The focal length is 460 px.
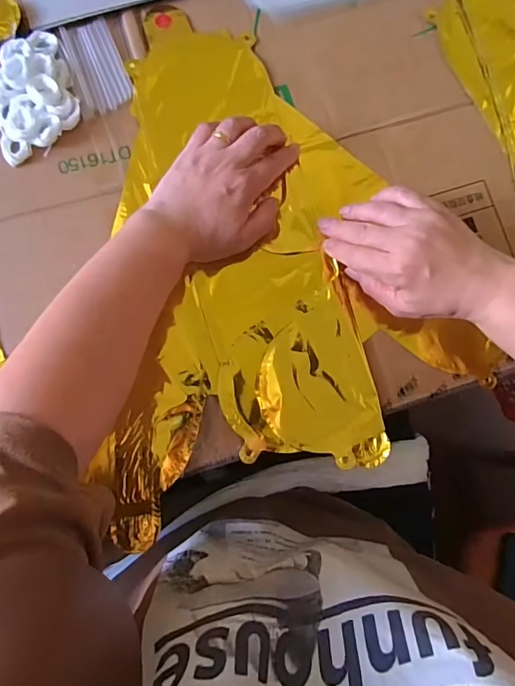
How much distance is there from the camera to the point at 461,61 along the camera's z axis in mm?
435

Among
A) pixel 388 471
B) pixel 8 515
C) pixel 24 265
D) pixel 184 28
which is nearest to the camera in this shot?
pixel 8 515

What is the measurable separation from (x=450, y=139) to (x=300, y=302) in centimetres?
21.2

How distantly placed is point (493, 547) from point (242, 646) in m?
0.663

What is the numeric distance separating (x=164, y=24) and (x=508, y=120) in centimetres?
33.3

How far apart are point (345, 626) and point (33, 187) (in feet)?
1.326

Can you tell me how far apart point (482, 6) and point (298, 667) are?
0.569 m

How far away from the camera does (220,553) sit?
0.365m

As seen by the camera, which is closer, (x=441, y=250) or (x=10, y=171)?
(x=441, y=250)

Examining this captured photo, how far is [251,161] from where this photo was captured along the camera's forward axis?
37.2 cm

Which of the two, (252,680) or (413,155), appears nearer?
(252,680)

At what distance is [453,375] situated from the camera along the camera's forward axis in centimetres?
40.7

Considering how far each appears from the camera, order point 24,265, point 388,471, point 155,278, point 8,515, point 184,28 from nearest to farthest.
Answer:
point 8,515 < point 155,278 < point 24,265 < point 184,28 < point 388,471

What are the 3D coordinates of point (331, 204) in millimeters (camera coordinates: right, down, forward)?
(66, -125, 412)

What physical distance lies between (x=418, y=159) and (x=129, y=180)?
26.4 cm

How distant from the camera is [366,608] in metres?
0.273

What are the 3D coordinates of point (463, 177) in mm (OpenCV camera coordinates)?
(191, -155, 430)

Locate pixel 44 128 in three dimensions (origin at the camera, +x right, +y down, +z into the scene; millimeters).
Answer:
(-182, -183, 386)

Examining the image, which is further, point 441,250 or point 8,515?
point 441,250

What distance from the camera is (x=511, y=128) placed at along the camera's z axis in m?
0.431

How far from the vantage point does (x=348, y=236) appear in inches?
14.88

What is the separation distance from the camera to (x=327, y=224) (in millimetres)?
397

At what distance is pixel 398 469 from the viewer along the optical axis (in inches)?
23.13
